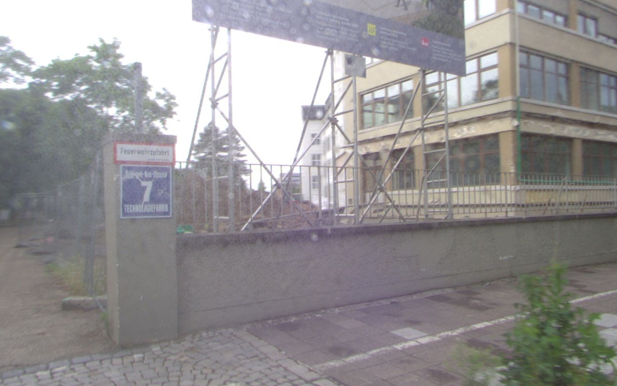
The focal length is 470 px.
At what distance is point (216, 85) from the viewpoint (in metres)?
6.26

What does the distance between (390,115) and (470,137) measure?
460 inches

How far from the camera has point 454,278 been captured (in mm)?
7082

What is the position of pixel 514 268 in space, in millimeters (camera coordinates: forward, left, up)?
(7925, -3431, -1207)

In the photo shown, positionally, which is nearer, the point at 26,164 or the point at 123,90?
the point at 123,90

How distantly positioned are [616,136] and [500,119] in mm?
10533

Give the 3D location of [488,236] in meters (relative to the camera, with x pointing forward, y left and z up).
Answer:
(7.54, -2.86, -0.66)

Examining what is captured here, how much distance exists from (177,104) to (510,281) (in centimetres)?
2636

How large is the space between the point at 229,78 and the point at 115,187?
204 cm

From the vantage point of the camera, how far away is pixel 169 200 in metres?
4.61

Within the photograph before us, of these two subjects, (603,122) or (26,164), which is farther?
(26,164)

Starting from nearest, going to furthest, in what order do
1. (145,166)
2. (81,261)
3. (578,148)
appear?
(145,166) → (81,261) → (578,148)

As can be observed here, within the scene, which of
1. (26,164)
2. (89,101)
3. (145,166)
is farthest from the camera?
(26,164)

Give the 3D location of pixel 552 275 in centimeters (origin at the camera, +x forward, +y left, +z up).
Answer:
(821, -421, -136)

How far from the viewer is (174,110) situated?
30.8m

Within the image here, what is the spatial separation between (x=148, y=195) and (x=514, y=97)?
22.5m

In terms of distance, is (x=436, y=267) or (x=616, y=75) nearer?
(x=436, y=267)

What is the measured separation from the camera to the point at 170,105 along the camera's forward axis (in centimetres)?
3053

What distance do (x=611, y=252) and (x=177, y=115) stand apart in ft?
85.2

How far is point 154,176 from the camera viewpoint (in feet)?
15.0

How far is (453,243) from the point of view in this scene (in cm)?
711

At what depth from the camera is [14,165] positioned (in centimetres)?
3586

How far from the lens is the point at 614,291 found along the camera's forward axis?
22.8 ft
